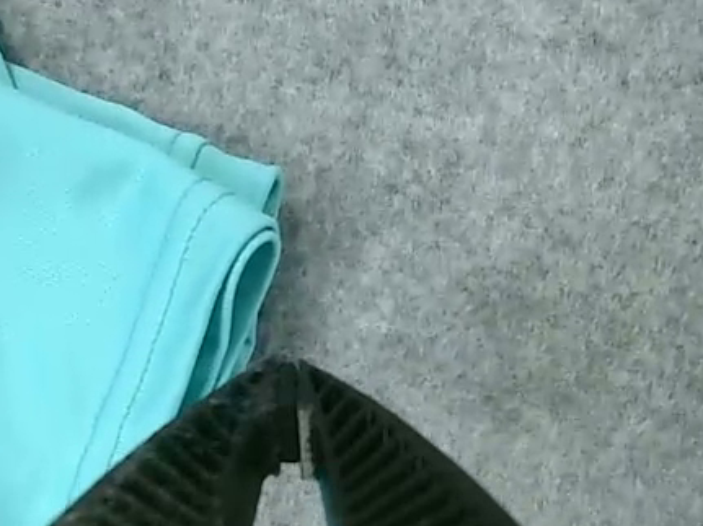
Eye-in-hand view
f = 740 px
[request] Camera-to-pixel (379, 233) range? [cm] Digits only.
[reply] 20.4
[request] Pixel (33, 308) is less than 10 centimetres from camera, true? True or false?
[reply] false
[request] What's the camera's distance to pixel (121, 207)? [cm] Digits only.
[reply] 16.6
